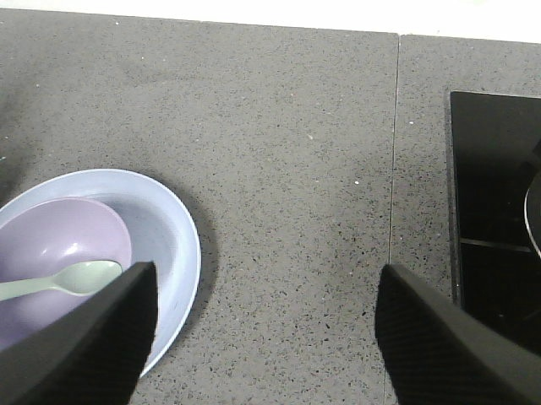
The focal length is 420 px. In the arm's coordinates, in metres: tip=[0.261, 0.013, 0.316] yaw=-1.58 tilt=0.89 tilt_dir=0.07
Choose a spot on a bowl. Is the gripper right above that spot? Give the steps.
Bowl: pixel (61, 232)
Where the gripper would land: (290, 382)
Gap right in the image ≈ -0.219 m
Gap up in the image ≈ 0.131 m
Image right, in the arm's axes = (cos(yaw), sin(yaw)) = (cos(-1.58), sin(-1.58)) = (-0.009, -1.000)
Image up, in the arm's axes = (-sin(yaw), cos(yaw)) = (1.000, -0.009)
Move = gap right · image right + gap up · image up = -0.219 · (-0.009, -1.000) + 0.131 · (1.000, -0.009) = (0.133, 0.218) m
Target = tip + move = (0.261, 0.013) + (0.133, 0.218) = (0.394, 0.231) m
Distance to move = √(0.133² + 0.218²) = 0.255 m
Lined up (within 0.02 m)? 0.255 ≥ 0.02, so no
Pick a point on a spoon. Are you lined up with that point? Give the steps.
Spoon: pixel (81, 278)
Where the gripper would land: (290, 382)
Gap right in the image ≈ -0.187 m
Gap up in the image ≈ 0.084 m
Image right, in the arm's axes = (cos(yaw), sin(yaw)) = (cos(-1.58), sin(-1.58)) = (-0.009, -1.000)
Image up, in the arm's axes = (-sin(yaw), cos(yaw)) = (1.000, -0.009)
Move = gap right · image right + gap up · image up = -0.187 · (-0.009, -1.000) + 0.084 · (1.000, -0.009) = (0.086, 0.186) m
Target = tip + move = (0.261, 0.013) + (0.086, 0.186) = (0.347, 0.199) m
Distance to move = √(0.086² + 0.186²) = 0.205 m
Lined up (within 0.02 m)? 0.205 ≥ 0.02, so no
